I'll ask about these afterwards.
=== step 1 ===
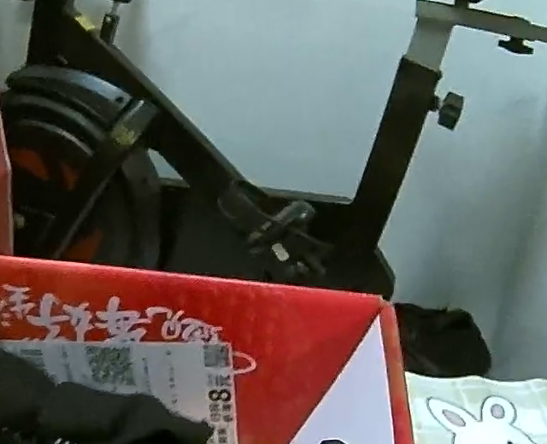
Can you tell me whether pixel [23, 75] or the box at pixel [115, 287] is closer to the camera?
box at pixel [115, 287]
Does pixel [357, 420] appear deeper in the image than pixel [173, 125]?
no
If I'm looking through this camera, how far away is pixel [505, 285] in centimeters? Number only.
124.8
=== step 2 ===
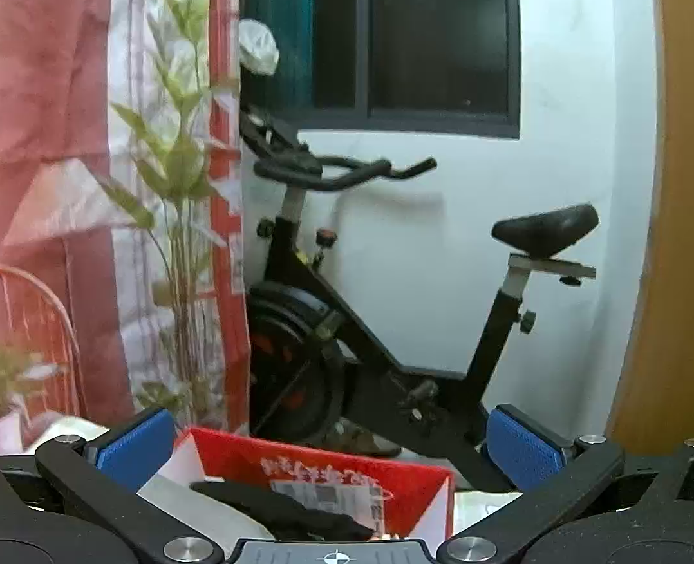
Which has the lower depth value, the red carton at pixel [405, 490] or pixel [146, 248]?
red carton at pixel [405, 490]
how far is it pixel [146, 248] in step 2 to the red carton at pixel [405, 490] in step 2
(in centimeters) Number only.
66.5
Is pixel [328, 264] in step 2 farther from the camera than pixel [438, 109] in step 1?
yes
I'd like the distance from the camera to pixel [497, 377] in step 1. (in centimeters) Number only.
118.0
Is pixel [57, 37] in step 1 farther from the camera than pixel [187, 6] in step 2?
yes
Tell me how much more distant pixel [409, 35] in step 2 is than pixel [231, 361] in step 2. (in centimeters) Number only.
21.6
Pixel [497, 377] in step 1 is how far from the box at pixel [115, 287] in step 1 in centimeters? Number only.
105.7
